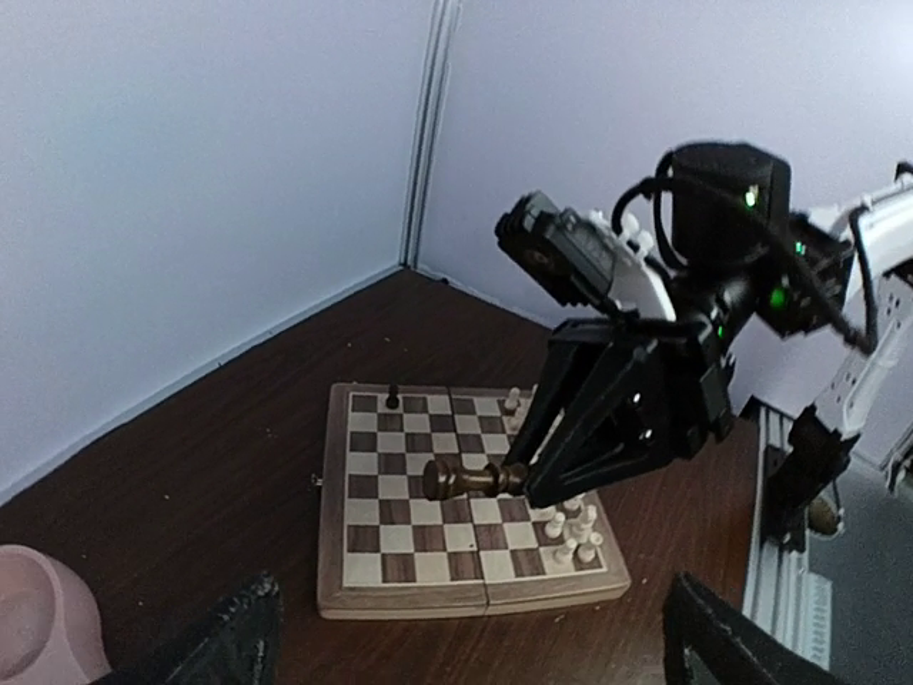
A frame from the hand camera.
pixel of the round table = Round table not visible.
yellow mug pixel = No yellow mug in view.
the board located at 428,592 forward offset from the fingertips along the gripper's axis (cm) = 19.4
